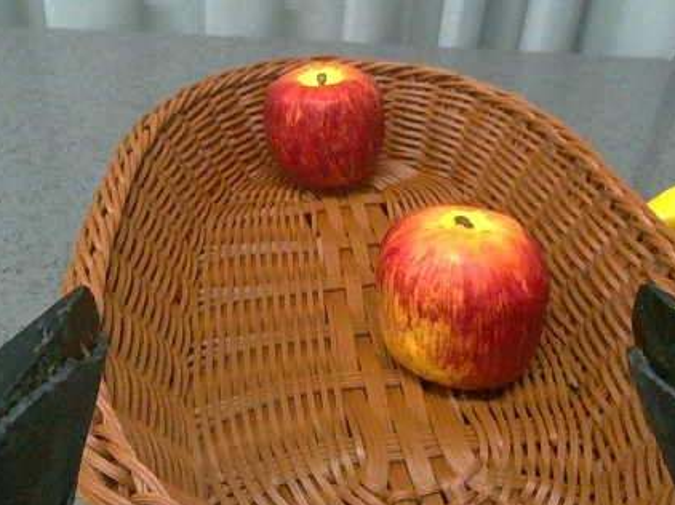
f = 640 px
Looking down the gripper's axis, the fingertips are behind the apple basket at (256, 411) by 9 cm.
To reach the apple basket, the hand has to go left.
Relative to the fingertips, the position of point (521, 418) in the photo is lower.
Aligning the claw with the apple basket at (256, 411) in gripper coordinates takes 2 cm to the left and 14 cm down.
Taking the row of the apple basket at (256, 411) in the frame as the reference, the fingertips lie above it.
